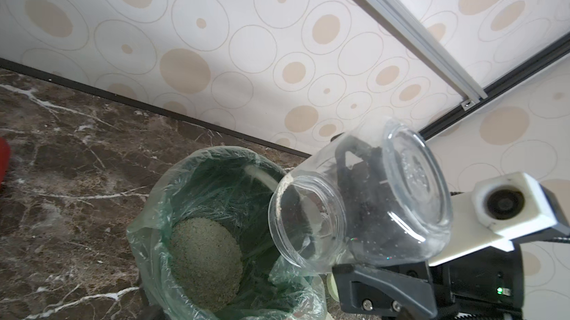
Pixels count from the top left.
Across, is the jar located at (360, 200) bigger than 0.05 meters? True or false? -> true
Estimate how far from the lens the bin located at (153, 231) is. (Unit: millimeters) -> It's 207 millimeters away.
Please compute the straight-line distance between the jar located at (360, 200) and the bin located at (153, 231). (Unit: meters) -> roughly 0.182 meters
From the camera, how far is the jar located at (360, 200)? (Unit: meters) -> Estimated at 0.117 meters.
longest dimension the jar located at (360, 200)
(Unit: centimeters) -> It's about 11.8 centimeters long.
